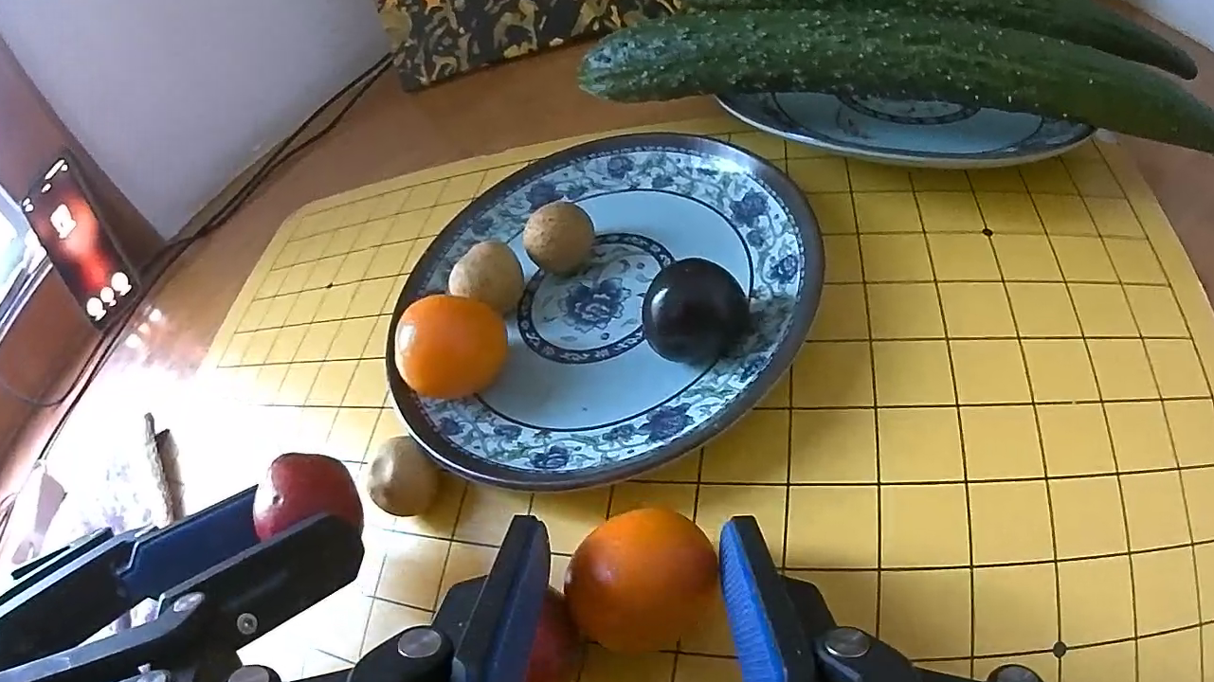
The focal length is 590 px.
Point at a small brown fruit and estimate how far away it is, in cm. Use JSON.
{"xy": [403, 474], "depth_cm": 15.7}
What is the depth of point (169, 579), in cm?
11.4
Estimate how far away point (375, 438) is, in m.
0.194
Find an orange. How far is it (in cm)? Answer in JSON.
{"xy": [640, 582], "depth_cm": 11.1}
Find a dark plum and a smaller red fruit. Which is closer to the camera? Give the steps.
Dark plum: at (694, 308), depth ≈ 15.3 cm
Smaller red fruit: at (552, 648), depth ≈ 11.7 cm
Comparison: 11.7 < 15.3
Closer: smaller red fruit
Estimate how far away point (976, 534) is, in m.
0.124
